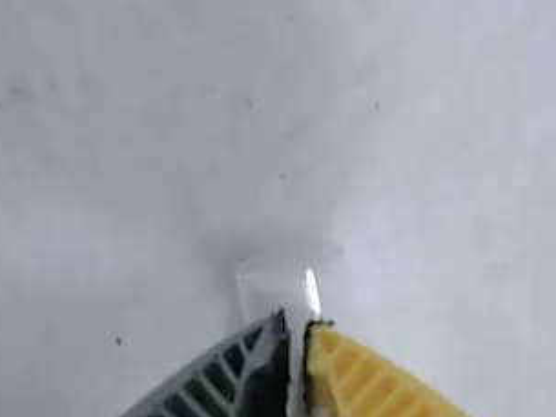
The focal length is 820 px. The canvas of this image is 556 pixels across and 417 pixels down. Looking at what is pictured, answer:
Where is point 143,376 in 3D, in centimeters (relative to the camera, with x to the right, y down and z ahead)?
(-2.2, 2.8, 14.0)

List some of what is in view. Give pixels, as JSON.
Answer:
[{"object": "thin clear tube", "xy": [283, 290]}]

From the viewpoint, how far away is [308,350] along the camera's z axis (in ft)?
0.42

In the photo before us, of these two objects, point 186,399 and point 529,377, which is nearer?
point 186,399

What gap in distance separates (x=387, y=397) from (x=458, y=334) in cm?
2.9

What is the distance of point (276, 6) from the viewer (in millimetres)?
125

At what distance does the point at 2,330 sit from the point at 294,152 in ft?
0.18

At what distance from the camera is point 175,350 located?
13.9 centimetres

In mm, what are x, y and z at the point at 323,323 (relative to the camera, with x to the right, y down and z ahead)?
(7, 19, 133)

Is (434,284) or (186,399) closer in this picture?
(186,399)

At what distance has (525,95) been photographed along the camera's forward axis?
0.13 m

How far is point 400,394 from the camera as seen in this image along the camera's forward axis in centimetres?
11.1

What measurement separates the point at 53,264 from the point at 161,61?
0.04 meters

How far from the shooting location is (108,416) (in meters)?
0.14

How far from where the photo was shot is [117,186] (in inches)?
5.24

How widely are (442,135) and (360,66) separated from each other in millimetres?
17

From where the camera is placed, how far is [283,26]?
12.6cm

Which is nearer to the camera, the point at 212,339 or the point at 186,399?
the point at 186,399
